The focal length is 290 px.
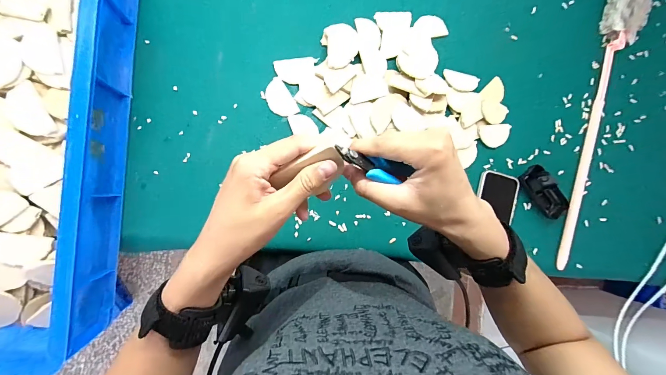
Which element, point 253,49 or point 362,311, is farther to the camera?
point 253,49

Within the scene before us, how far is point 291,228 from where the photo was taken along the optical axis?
20.03 inches

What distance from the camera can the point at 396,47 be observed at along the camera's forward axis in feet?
1.754

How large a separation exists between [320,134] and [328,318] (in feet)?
1.132

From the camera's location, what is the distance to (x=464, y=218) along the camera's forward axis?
23.3 centimetres

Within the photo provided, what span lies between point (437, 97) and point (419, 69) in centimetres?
6.1

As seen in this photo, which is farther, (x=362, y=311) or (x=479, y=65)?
(x=479, y=65)

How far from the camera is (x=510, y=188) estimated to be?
564 mm

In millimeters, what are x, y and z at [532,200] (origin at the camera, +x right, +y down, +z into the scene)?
(387, 25, 564)

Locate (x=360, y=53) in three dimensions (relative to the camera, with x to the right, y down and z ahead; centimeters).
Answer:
(5.1, -24.4, 52.8)

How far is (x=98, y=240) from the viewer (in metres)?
0.435

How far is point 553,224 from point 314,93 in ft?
1.720

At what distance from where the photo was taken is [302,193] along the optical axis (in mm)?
217

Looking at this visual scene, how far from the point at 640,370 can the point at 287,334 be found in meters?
0.858

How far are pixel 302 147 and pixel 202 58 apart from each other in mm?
396

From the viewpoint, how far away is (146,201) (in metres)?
0.479

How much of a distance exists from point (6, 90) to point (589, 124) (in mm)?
966

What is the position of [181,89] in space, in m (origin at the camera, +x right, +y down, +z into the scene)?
(-0.259, -0.167, 0.496)

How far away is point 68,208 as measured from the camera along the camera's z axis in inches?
14.26

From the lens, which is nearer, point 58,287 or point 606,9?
point 58,287

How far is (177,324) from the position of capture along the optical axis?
8.70 inches

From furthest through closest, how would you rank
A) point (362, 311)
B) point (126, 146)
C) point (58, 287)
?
1. point (126, 146)
2. point (58, 287)
3. point (362, 311)

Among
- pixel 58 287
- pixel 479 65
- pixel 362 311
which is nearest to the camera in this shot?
pixel 362 311
